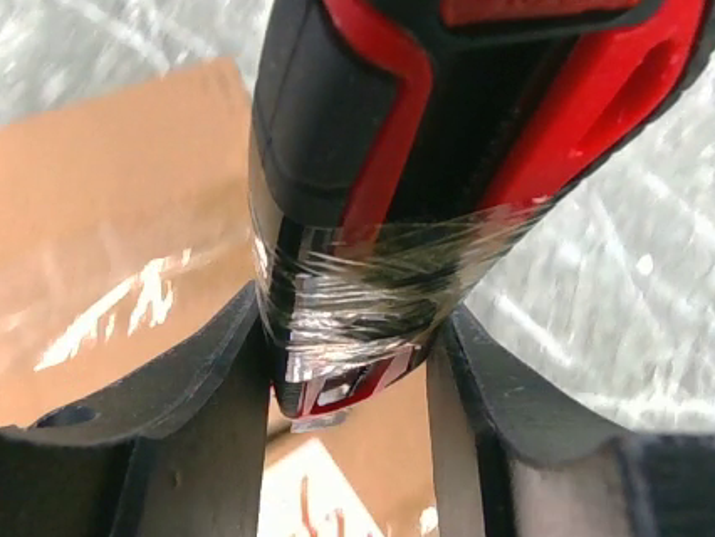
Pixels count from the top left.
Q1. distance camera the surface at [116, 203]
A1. 11.1 in

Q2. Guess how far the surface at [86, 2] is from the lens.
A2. 15.6 in

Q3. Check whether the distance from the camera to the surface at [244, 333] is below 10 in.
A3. Yes

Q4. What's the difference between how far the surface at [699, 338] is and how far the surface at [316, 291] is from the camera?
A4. 12.7 in

